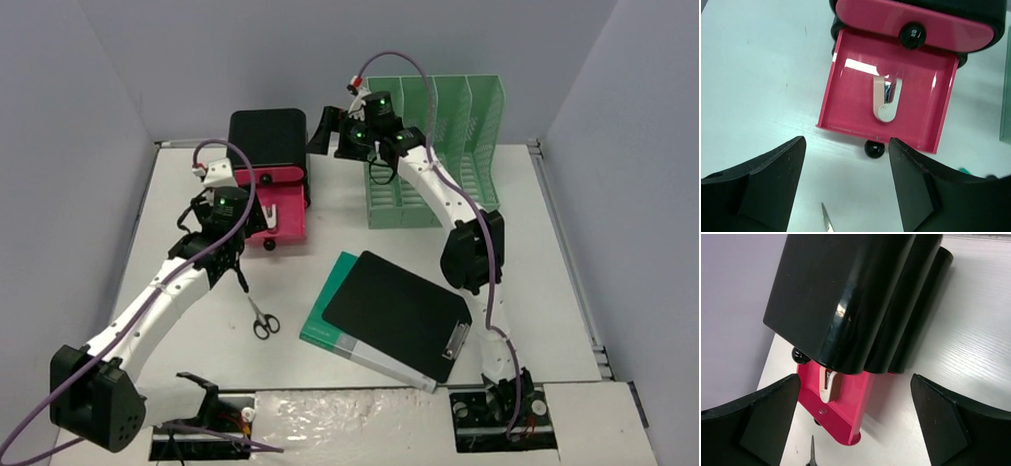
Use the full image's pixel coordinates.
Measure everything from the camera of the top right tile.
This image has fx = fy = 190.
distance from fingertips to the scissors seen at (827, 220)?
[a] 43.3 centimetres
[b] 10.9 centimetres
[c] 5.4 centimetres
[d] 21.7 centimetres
d
